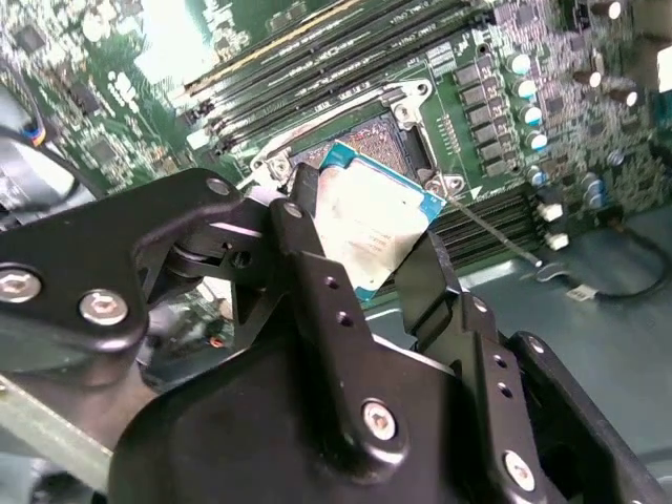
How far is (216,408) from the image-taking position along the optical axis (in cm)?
6.1

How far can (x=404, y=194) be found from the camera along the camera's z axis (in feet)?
0.49

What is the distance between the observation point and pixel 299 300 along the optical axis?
0.276 feet

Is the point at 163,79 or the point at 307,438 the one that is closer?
the point at 307,438

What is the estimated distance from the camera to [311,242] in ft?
0.34

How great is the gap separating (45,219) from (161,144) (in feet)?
0.55

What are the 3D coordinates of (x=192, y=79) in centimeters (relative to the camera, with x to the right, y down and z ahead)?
(-7.1, -8.5, 20.7)

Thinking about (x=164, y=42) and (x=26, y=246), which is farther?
(x=164, y=42)

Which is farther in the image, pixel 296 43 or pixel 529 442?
pixel 296 43

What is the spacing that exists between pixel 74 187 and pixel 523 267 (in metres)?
0.28

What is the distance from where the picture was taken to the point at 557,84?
0.20m

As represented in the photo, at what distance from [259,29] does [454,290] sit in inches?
5.97

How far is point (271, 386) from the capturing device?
0.07m

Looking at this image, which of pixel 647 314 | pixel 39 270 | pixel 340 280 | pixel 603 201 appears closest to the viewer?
pixel 39 270

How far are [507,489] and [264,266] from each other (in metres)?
0.07

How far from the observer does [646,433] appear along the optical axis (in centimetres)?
15.3

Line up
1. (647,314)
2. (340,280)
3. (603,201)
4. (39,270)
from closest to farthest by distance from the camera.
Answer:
(39,270) < (340,280) < (647,314) < (603,201)

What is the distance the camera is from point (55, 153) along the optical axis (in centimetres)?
22.1

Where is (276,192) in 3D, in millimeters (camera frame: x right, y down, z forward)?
(-18, -18, 131)

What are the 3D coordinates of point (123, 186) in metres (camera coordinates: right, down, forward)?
(-0.123, -0.036, 0.240)

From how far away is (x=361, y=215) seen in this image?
15.2 centimetres

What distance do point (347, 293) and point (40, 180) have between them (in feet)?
0.83

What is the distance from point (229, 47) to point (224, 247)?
13.5 centimetres
